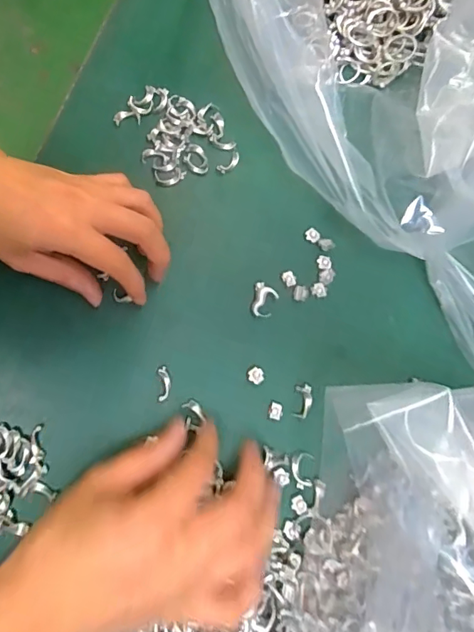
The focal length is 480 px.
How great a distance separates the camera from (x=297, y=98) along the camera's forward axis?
0.843ft

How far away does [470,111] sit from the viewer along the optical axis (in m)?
0.239

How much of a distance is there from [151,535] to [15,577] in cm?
6.6

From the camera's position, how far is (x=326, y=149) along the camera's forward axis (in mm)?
271

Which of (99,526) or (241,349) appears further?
(241,349)

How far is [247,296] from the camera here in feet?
1.086

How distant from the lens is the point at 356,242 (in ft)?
1.121

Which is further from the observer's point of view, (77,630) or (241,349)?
(241,349)

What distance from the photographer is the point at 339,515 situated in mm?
341

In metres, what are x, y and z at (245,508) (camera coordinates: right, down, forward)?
(-0.001, 0.084, 0.277)

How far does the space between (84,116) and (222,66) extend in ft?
0.352

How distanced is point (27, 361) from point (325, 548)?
20.7cm

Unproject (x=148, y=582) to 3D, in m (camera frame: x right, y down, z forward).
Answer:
(-0.044, 0.109, 0.252)

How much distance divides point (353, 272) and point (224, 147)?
0.399ft

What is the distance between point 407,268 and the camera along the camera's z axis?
349 millimetres

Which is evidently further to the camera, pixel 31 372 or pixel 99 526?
pixel 31 372

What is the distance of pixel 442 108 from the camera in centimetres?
23.8

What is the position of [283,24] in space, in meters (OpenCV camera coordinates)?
(0.028, -0.162, 0.237)

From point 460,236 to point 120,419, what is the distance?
0.222m

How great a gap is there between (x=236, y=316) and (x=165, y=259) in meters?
0.067

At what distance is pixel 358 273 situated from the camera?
34.5cm
